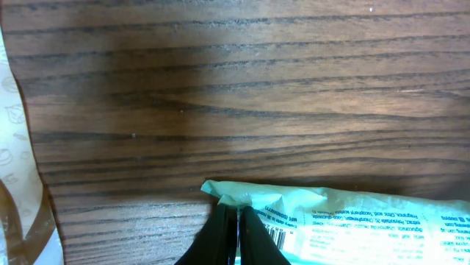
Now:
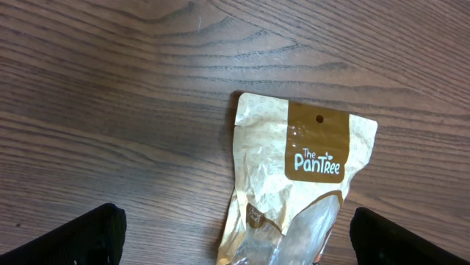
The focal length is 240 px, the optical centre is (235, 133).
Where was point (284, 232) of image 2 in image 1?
out of view
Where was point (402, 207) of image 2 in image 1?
[272, 113]
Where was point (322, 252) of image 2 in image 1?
out of view
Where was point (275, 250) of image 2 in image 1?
out of view
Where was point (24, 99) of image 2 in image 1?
out of view
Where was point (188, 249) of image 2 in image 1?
out of view
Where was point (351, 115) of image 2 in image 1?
out of view
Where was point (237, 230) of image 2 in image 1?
out of view
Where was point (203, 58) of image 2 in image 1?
out of view
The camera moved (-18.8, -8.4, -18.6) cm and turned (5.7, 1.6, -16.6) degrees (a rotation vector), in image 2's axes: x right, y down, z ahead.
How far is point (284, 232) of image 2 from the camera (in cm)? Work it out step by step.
Match in image 1: out of view, so can't triangulate
Estimated depth ~ 21.0 cm
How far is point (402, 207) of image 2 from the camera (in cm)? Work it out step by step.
Match in image 1: (272, 113)
Lens distortion: small
Without the rotation = (272, 113) rotated by (-5.7, -1.6, 16.6) degrees = (266, 147)
Parallax in x = 266 - 402 = -136 px
Pixels from centre = 266 - 235 = 31 px
Depth = (focal length * move right - pixels from centre * move ahead) / parallax = (240 * (-18.8) - 31 * (-18.6)) / (-136) = (-4512 - (-576.6)) / (-136) = -3935.4 / (-136) = 28.9 cm
